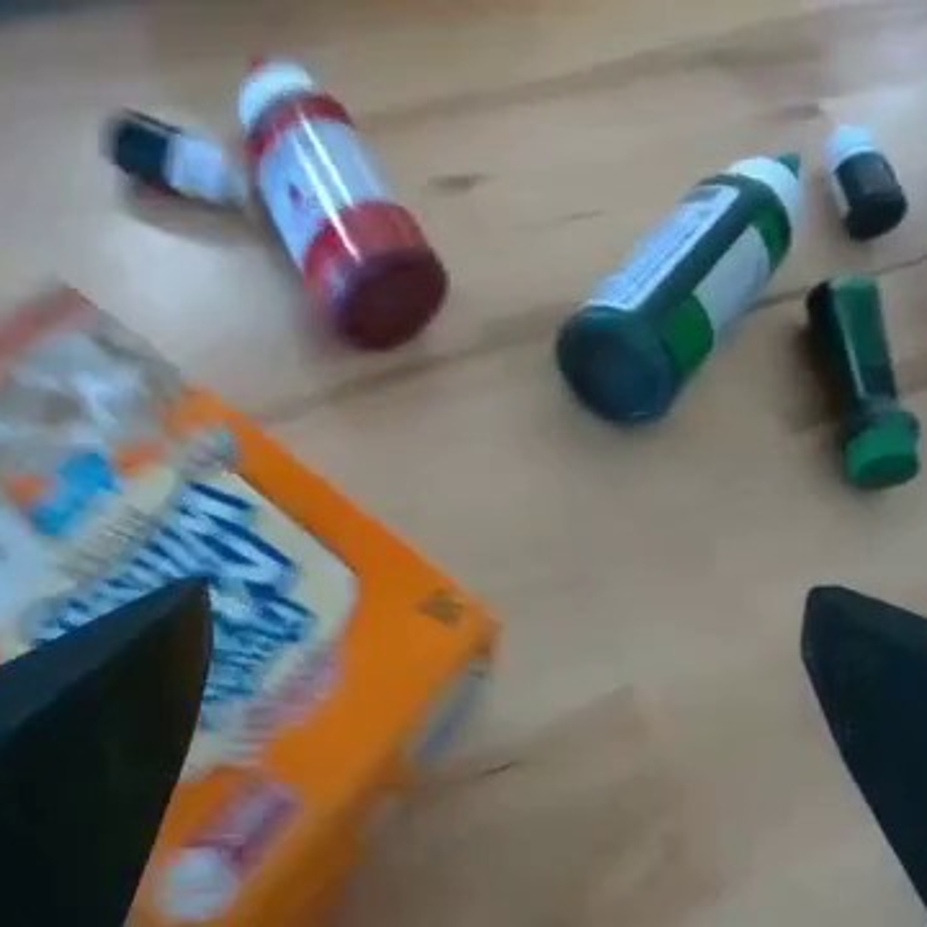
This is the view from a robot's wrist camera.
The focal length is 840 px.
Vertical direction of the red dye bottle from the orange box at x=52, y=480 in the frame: up
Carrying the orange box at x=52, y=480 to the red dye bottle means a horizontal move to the right in the frame.
